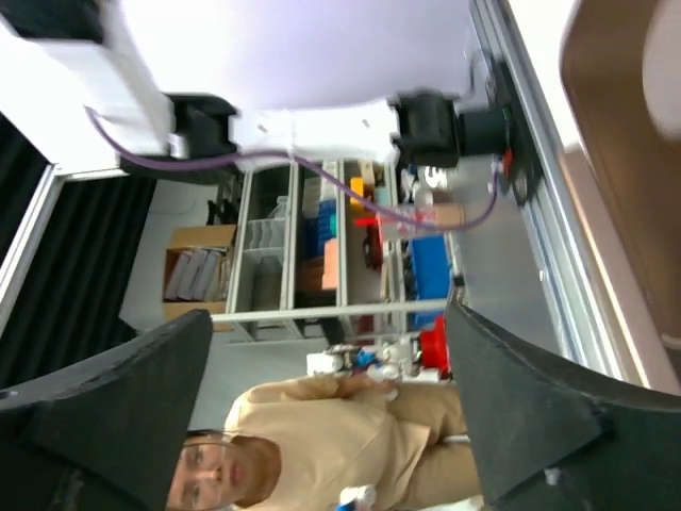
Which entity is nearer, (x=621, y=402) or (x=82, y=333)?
(x=621, y=402)

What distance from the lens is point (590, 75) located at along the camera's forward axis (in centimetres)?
23.9

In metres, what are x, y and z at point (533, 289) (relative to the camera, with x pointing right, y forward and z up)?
(0.221, 0.485, -0.035)

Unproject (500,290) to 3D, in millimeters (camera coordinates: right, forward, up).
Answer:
(238, 631, -47)

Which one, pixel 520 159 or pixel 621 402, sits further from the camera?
pixel 520 159

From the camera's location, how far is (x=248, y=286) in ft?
7.411

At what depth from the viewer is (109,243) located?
2.489 metres

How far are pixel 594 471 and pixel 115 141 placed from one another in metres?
0.485

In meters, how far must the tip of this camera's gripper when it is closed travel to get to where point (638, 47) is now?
0.227

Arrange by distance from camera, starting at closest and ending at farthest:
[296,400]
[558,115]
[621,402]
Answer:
1. [621,402]
2. [558,115]
3. [296,400]

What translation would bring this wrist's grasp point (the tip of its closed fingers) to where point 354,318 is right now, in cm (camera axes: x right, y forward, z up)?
(6.6, 192.6, -27.7)

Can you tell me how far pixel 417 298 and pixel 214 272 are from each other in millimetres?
1072

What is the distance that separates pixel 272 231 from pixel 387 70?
1.632 meters

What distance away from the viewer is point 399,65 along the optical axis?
0.771m

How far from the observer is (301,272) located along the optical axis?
2240 mm

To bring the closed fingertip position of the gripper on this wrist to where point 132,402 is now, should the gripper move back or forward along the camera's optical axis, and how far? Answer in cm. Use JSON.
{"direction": "back", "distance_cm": 5.8}

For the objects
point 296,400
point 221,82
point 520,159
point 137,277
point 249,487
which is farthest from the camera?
point 137,277

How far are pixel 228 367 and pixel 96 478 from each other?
8.347 ft

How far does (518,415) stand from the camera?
0.283 ft

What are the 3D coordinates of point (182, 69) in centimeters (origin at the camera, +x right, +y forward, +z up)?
(-29.3, 76.4, 34.6)

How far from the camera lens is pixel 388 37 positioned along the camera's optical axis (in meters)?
0.721

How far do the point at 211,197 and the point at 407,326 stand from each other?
4.834 ft

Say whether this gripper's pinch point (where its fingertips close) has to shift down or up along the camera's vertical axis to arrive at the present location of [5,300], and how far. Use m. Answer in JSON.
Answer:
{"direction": "down", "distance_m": 0.052}

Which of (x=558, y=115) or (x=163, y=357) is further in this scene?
(x=558, y=115)

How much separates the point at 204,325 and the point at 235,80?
74.9 cm

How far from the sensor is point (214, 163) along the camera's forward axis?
18.92 inches

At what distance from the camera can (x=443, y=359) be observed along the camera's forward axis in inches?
42.82
